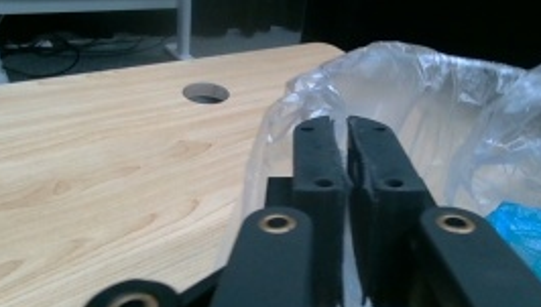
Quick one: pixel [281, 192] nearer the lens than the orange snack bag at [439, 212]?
not in the image

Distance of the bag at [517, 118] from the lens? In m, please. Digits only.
0.198

